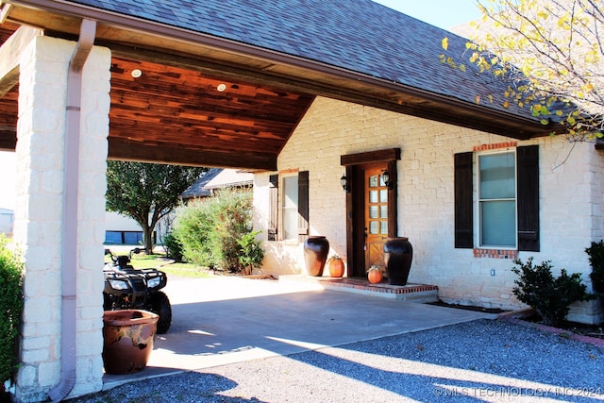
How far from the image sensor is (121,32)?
424 cm

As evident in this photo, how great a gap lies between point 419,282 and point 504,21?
16.5ft

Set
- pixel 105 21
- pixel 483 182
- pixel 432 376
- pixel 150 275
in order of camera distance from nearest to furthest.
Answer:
pixel 105 21 < pixel 432 376 < pixel 150 275 < pixel 483 182

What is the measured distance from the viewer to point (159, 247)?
26.0 metres

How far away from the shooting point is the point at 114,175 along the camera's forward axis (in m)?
19.4

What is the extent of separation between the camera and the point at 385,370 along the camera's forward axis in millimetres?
4816

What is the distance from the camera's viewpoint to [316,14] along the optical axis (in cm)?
798

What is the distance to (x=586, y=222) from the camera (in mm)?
7426

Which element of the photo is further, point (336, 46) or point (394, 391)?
point (336, 46)

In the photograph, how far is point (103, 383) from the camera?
4.21 metres

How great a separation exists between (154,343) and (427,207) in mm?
5595

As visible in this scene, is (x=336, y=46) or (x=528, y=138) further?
(x=528, y=138)

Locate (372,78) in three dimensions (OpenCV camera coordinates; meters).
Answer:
(0.77, -1.35, 5.66)

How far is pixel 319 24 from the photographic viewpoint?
7320 mm

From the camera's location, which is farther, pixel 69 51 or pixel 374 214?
pixel 374 214

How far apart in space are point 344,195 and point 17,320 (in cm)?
774

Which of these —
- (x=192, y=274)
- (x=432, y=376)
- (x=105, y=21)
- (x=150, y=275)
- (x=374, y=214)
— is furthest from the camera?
(x=192, y=274)

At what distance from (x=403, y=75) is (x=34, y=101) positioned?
4140 millimetres

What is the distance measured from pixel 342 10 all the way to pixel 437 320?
563 cm

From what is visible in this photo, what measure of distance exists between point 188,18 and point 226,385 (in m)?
3.26

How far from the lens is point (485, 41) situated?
6.55 metres

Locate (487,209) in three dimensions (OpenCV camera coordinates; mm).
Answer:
(3129, 143, 8672)

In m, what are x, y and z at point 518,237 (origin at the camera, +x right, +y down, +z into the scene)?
(3.43, 0.57, 8.13)
